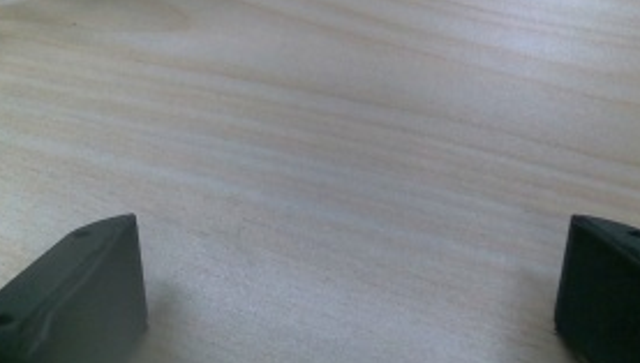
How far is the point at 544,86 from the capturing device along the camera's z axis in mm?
138

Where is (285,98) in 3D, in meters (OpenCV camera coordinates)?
(-0.009, -0.022, 0.132)

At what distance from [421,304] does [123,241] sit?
61mm

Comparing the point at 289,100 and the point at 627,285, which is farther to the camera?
the point at 289,100

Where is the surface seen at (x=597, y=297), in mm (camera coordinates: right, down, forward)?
(45, 19, 81)

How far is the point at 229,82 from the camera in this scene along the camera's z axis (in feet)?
0.442

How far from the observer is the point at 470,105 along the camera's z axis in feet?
0.437

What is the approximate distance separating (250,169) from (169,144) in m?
0.022

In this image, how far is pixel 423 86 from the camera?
0.136 metres

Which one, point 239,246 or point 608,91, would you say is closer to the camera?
point 239,246

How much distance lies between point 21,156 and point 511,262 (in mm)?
118

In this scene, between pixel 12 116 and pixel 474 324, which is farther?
pixel 12 116

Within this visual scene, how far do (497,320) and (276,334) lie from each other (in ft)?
0.152

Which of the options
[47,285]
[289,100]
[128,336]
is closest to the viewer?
[47,285]

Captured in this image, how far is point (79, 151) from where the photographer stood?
122 millimetres

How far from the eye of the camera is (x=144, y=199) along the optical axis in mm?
116

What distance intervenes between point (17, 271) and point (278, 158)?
2.50 inches

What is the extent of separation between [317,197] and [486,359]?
0.050 m

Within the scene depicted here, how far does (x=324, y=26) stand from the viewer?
14.6 centimetres

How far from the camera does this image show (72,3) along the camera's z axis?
0.149 m

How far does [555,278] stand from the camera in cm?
11.0

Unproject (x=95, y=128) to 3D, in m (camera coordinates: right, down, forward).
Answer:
(-0.057, -0.013, 0.126)

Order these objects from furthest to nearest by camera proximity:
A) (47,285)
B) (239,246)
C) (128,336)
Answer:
(239,246) > (128,336) > (47,285)
